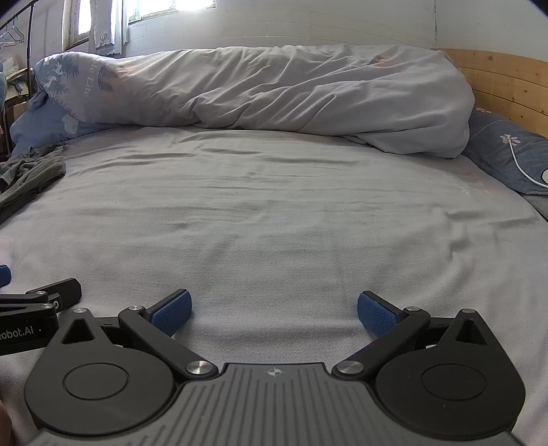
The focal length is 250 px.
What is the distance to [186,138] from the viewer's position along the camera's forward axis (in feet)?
1.528

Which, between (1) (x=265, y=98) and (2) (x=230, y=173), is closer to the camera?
(2) (x=230, y=173)

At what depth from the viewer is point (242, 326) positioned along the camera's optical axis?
13.6cm

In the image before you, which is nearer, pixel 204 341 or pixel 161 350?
pixel 161 350

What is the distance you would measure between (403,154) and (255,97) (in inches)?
13.88

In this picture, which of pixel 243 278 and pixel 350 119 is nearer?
pixel 243 278

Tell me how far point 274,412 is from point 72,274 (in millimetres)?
196

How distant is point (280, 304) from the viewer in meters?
0.151

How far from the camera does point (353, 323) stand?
13.9 cm

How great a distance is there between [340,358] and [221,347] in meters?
0.064

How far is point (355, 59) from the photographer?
0.605 m

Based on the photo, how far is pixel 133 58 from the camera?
1.838 ft

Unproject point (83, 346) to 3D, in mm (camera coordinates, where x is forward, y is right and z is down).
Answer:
(53, -54, 33)

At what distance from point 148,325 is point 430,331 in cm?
9.8

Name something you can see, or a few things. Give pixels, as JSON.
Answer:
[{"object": "blue pillow", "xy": [503, 154]}, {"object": "wooden headboard", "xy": [507, 82]}, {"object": "white cable", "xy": [533, 180]}, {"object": "garment", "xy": [27, 172]}]

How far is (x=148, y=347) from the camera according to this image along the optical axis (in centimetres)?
6.3

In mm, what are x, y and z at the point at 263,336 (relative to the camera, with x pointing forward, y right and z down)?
(132, -5, 56)

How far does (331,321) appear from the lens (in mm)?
140
